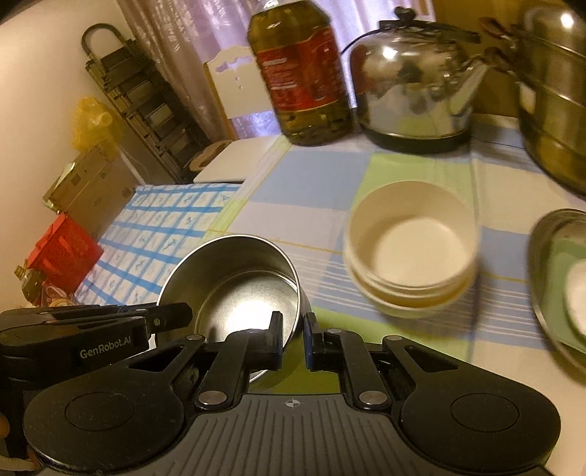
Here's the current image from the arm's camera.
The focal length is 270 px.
The cream bowls at 412,253 or point 305,213, which one's closer?

cream bowls at 412,253

Which is nearer to the camera, would you say: point 202,294 or point 193,141?

point 202,294

In three-dimensional space, how far apart are the cream bowls at 412,253 and point 87,180, in centimetres? Digits only.

149.4

Can you tell how far point 87,180 is from the camera, in centimetres? Digits only.

109.5

